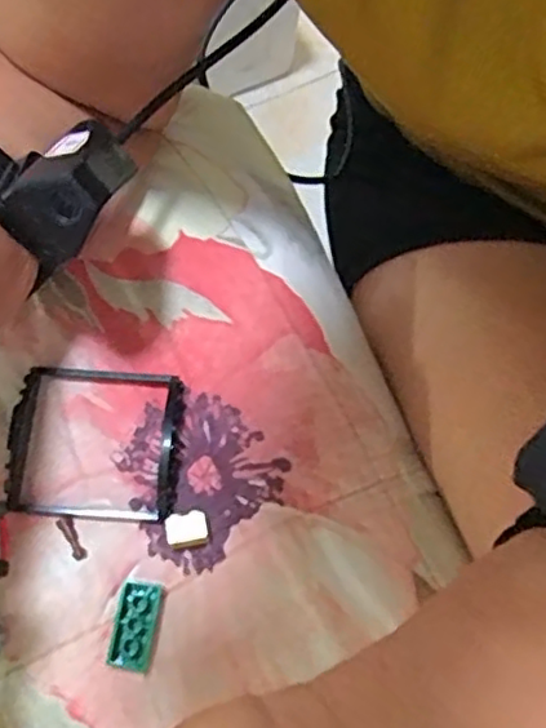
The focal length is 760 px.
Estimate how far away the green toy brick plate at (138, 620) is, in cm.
30.5
